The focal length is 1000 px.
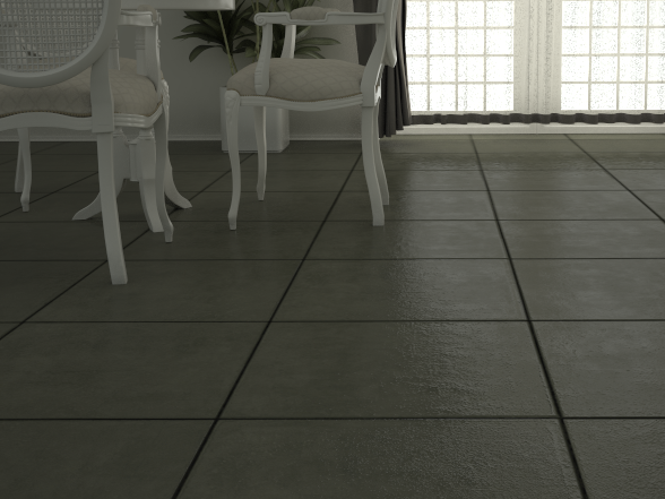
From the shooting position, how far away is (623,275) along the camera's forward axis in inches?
107

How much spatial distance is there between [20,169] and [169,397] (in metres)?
2.61

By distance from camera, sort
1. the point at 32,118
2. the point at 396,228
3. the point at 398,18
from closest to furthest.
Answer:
1. the point at 32,118
2. the point at 396,228
3. the point at 398,18

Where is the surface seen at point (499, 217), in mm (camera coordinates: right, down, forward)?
(598, -112, 3555)

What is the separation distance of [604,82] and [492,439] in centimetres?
440

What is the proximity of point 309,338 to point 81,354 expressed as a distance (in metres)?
0.48

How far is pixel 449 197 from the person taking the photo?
398cm

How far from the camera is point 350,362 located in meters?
2.12

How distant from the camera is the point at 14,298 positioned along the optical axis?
8.82 feet

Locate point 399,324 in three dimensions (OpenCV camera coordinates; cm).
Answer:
(16, 17, 236)

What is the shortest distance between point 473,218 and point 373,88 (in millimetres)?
594

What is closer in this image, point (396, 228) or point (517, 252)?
point (517, 252)

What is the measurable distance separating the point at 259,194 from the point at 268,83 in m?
0.74

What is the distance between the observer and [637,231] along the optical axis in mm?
3279

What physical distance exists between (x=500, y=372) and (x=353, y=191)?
2207mm

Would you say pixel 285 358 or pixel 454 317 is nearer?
pixel 285 358

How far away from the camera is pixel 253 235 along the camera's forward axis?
11.0ft

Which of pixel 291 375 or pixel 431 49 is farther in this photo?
pixel 431 49

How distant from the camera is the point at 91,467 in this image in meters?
1.68

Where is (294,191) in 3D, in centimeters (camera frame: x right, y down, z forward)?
(-16, -24, 419)

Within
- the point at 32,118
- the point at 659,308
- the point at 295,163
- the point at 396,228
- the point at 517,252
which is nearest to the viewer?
the point at 659,308

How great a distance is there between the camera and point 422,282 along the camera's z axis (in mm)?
2722

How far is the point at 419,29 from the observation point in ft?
18.7
